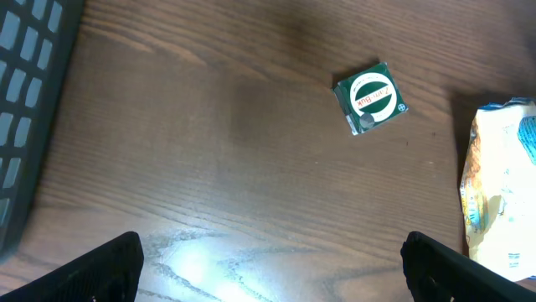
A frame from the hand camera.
Question: Distance from the jaw tips to the green packet along the approach axis?
Answer: approx. 228 millimeters

Question: What lateral offset do the fingertips have to make up to be aligned with the green packet?
Answer: right: 114 millimeters

